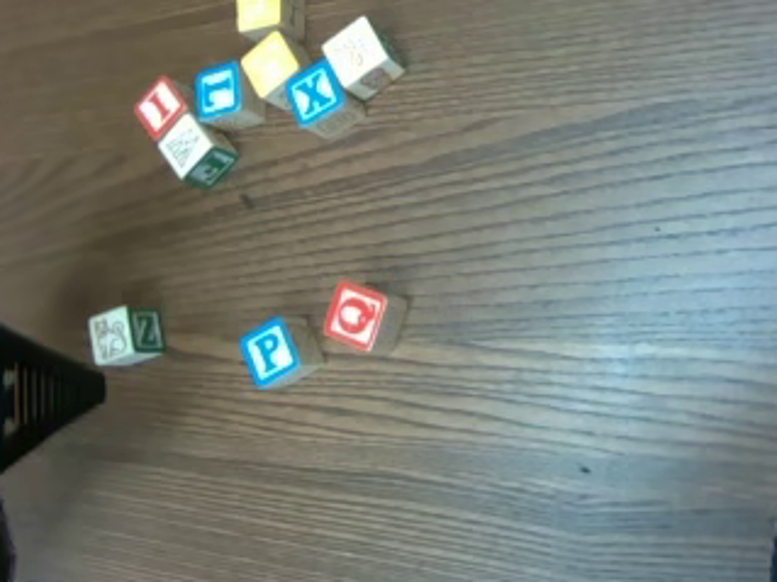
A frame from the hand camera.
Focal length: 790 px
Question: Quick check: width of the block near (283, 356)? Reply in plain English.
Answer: A gripper closing on the block near (283, 356) needs an opening of about 3.8 centimetres.

